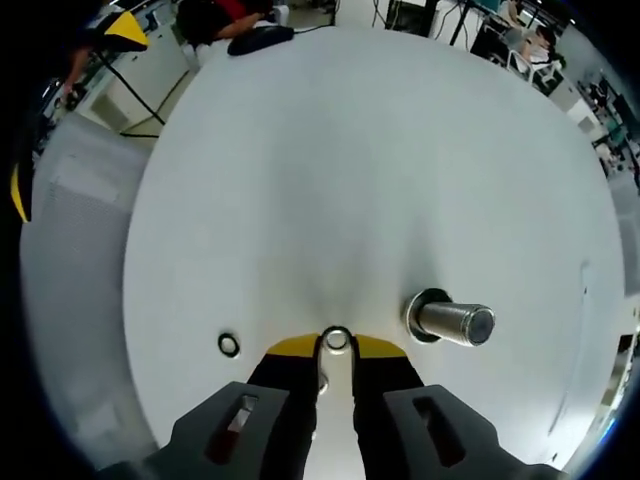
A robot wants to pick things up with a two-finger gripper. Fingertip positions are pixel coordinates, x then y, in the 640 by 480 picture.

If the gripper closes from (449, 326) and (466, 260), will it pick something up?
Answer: No

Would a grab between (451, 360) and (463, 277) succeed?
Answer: Yes

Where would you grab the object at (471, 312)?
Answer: [[439, 375], [454, 261]]

